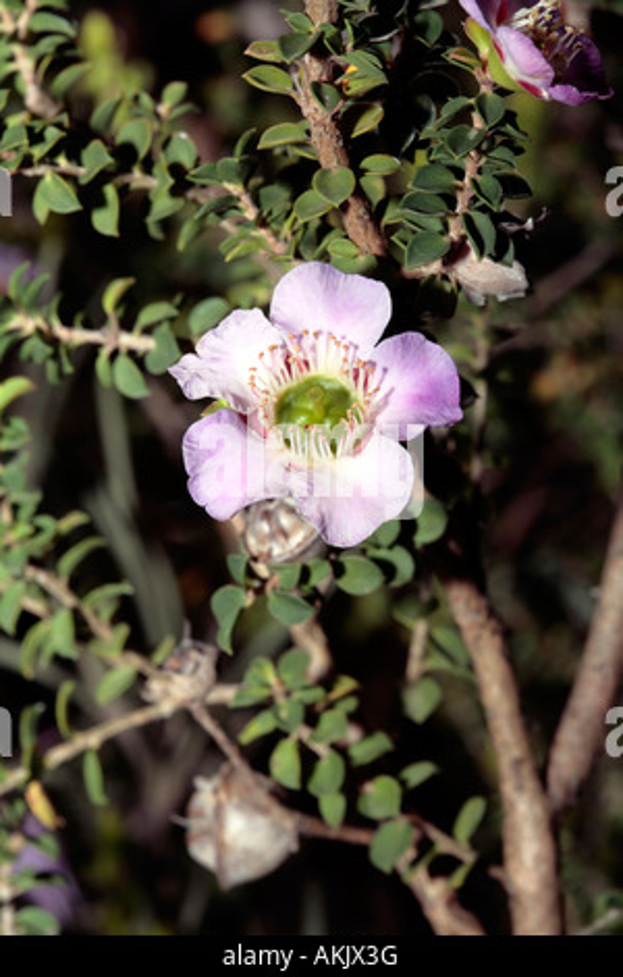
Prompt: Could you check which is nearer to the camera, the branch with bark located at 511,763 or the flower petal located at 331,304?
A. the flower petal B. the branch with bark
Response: A

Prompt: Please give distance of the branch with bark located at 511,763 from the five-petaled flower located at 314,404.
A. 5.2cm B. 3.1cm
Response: A

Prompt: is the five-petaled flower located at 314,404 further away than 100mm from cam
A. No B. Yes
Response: B

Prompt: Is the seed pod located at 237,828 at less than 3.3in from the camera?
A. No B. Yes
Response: A

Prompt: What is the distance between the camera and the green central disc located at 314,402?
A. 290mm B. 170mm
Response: B

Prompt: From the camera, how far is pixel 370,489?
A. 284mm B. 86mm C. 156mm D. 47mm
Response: C

